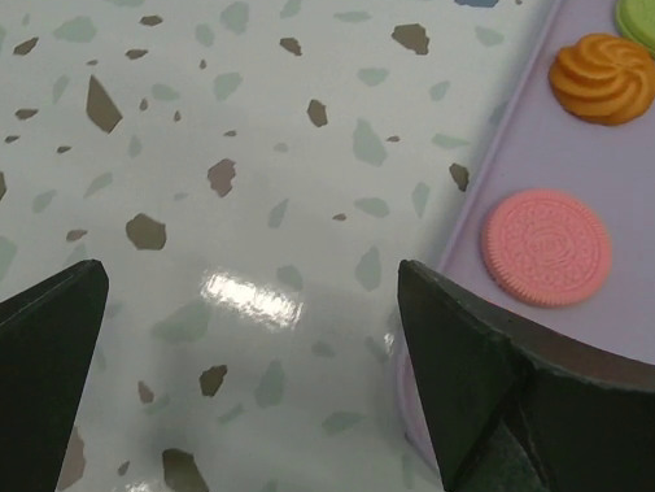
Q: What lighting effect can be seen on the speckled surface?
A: A bright, glossy reflection
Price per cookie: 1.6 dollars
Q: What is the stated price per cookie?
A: The stated price is 1.6 dollars per cookie.
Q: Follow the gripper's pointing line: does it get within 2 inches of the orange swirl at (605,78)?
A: Nope
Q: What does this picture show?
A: Two dark gripper fingers are over a speckled terrazzo-style surface, beside a pale purple tray holding a pink round cookie, an orange swirled piece and part of a green item.
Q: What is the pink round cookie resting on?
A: It is resting on the pale purple tray.
